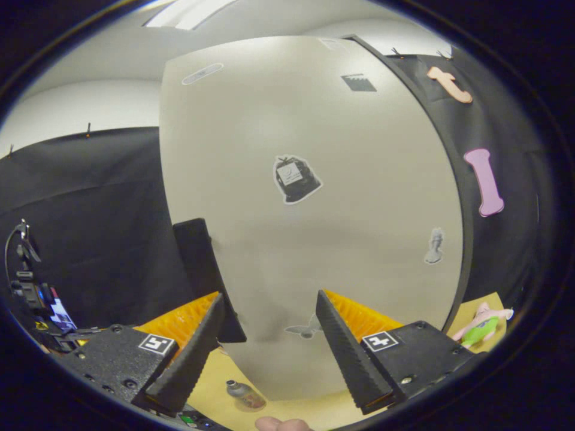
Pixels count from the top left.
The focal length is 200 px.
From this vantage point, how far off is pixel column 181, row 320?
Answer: About 87 millimetres.
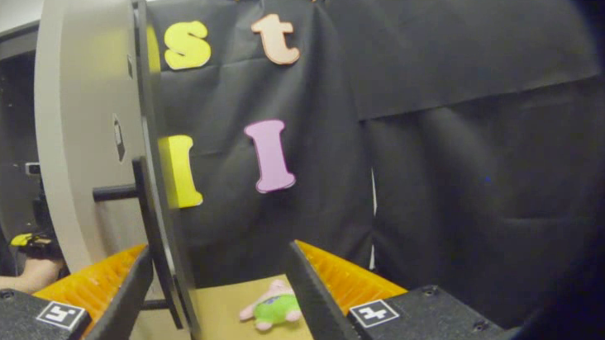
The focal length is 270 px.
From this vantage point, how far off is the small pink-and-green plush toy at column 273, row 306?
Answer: About 602 millimetres.
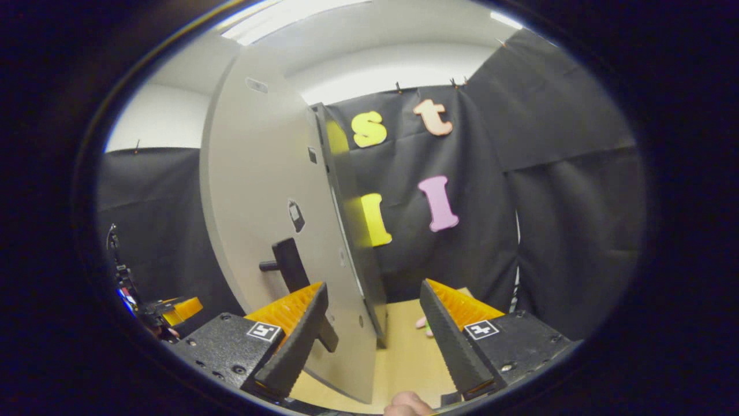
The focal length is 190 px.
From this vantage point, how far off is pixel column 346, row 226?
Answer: About 451 millimetres.
